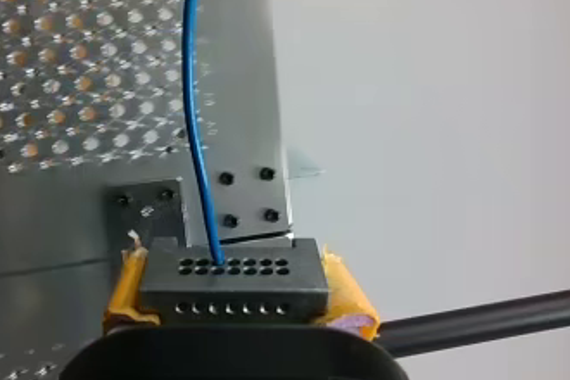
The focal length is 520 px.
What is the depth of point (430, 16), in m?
0.386
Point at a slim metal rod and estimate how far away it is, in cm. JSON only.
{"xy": [503, 320], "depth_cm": 43.4}
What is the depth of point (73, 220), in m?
0.354
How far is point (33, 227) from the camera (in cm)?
35.1
